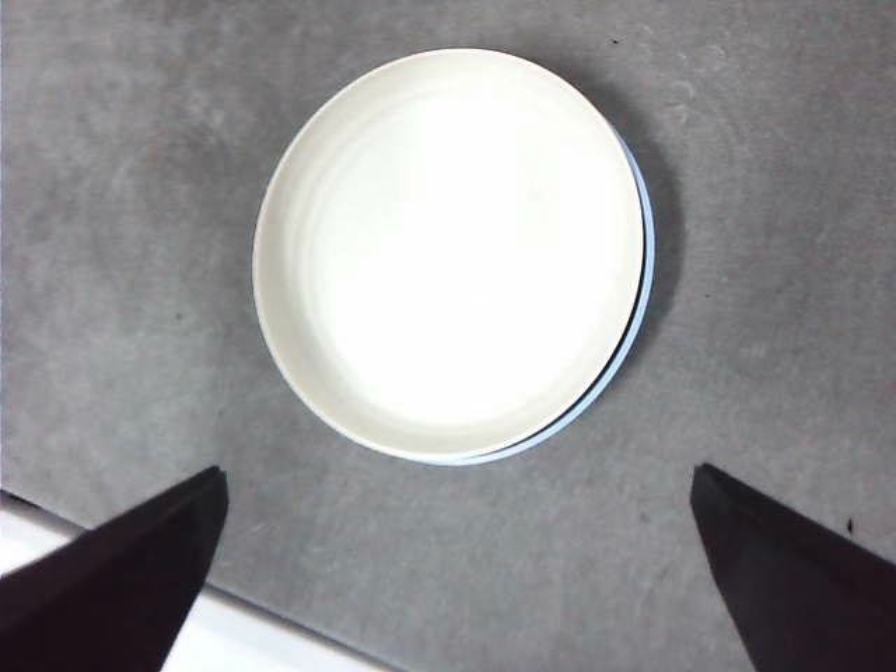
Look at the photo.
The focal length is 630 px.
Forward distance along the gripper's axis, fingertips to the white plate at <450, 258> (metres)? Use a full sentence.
Along the gripper's pointing direction, the white plate at <450, 258> lies ahead of the fingertips by 0.230 metres.
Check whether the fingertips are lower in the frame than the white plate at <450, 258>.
Yes.
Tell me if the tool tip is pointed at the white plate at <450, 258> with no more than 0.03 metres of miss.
yes
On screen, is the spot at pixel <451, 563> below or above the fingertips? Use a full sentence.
The spot at pixel <451, 563> appears below the fingertips in the image.
